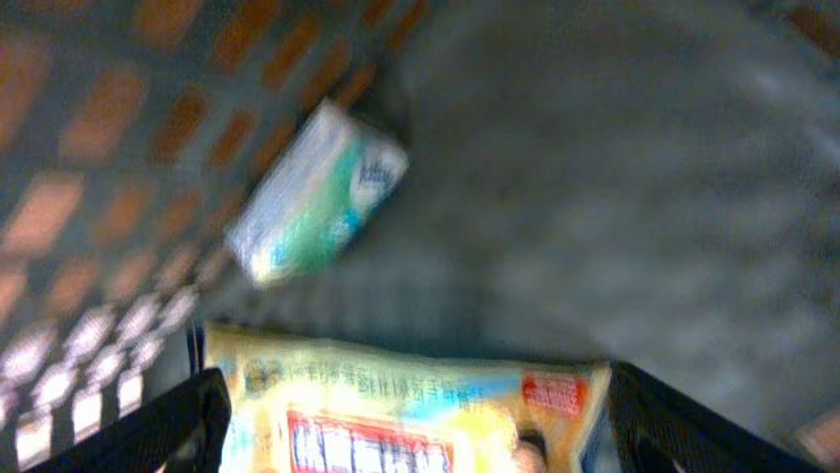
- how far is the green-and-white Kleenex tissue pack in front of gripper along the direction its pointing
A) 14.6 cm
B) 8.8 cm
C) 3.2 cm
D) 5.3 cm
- B
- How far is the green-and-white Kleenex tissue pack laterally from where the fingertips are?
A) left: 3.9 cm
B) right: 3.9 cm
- A
